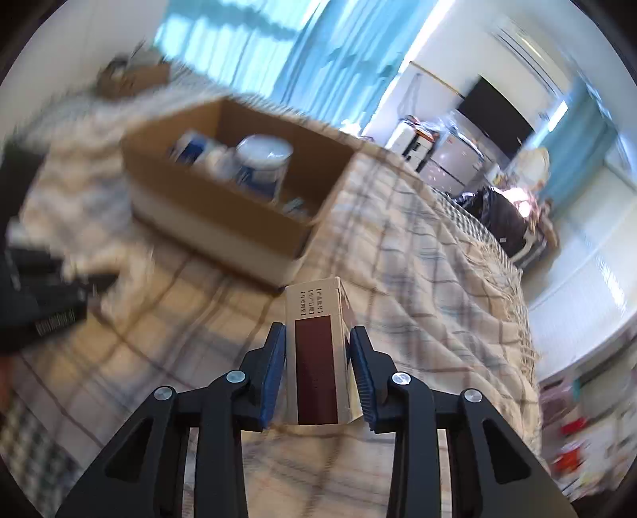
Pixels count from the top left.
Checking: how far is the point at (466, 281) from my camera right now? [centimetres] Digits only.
31.1
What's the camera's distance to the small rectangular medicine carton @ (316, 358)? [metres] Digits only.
0.102
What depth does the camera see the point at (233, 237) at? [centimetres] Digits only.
19.9
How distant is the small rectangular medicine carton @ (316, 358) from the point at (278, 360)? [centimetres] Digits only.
1.8
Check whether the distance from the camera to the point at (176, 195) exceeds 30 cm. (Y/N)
N
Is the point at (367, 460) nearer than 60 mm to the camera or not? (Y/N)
N
